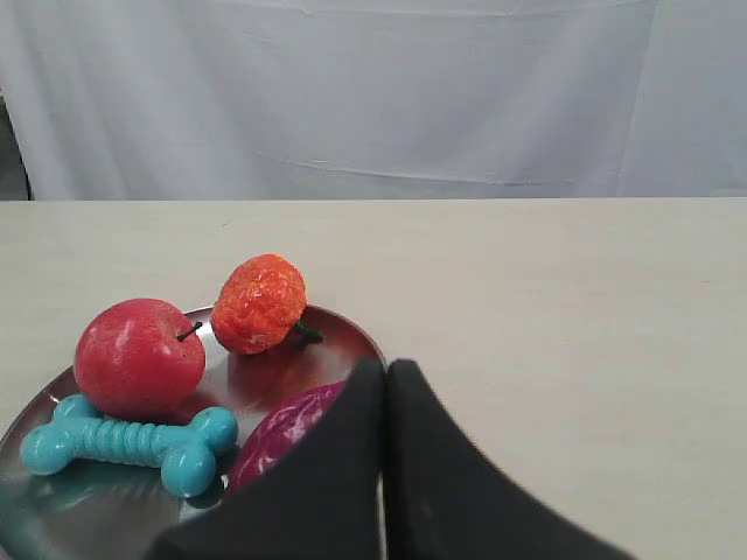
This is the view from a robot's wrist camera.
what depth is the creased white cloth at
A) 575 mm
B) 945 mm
B
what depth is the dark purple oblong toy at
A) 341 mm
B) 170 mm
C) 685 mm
A
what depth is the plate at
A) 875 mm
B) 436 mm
B
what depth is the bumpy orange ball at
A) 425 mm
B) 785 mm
A
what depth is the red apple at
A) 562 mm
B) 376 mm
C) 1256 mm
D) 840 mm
B
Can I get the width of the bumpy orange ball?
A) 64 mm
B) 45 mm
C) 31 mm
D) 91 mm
A
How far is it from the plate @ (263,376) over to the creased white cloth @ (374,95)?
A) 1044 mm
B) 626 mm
B
